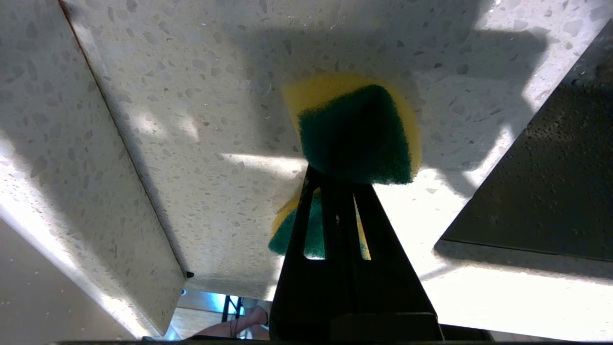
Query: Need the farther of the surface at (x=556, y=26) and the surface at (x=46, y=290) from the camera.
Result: The surface at (x=46, y=290).
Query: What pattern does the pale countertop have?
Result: It is speckled with small grey flecks.
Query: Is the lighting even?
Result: No, there are bright patches of light and dark shadows across the surface.
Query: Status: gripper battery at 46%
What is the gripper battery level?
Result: The gripper battery is at 46%.
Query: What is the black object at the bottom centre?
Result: It looks like the black gripper of the robot or hand-held device.
